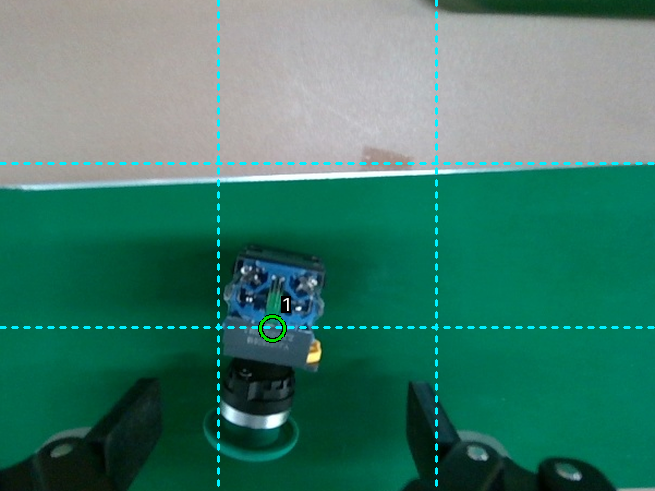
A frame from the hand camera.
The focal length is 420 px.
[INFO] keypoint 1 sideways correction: 0.5 cm left
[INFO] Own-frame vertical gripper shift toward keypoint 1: Up
